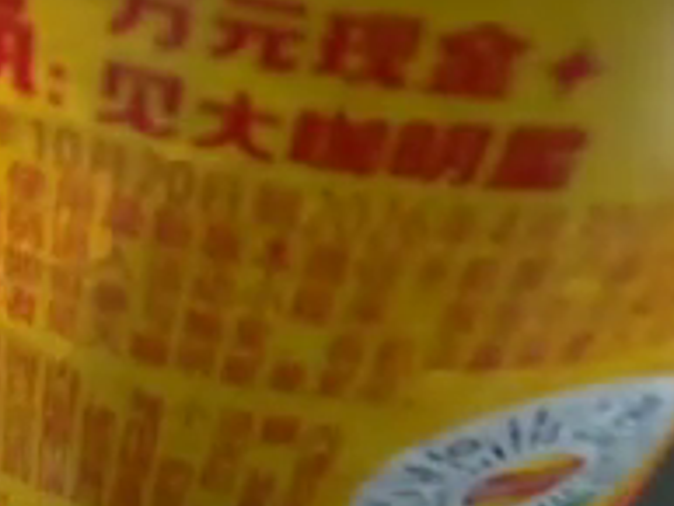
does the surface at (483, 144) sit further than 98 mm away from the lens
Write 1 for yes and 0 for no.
0
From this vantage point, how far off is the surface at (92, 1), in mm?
Estimated at 41 mm.
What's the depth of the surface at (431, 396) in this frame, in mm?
58 mm, roughly.
